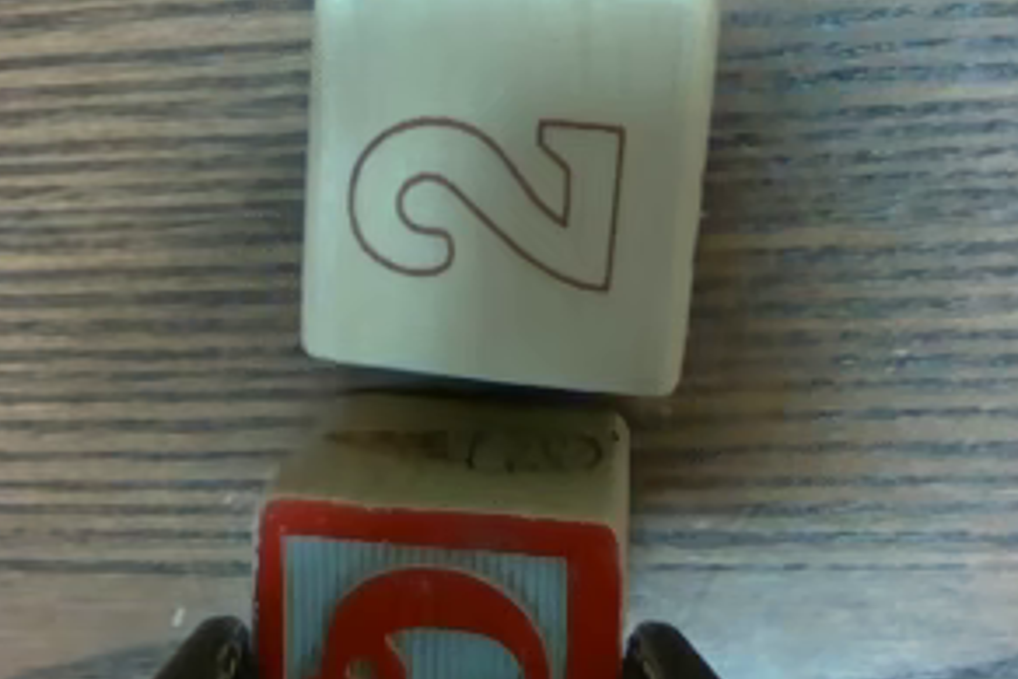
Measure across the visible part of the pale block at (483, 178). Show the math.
Physical size ~ 2.9 cm
Opposite edges: (310, 167), (697, 192)
Size in the image = sqrt((697 - 310)**2 + (192 - 167)**2) = 388 px
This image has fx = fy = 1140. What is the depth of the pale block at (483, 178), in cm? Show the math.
Distance = focal length * physical size / size in the image = 1140 * 2.9 / 388 = 8.5 cm
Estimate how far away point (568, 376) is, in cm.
8.6
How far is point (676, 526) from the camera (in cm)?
11.8
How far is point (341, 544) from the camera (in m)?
0.088
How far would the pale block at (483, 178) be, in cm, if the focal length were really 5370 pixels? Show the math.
Distance = focal length * physical size / size in the image = 5370 * 2.9 / 388 = 40.1 cm
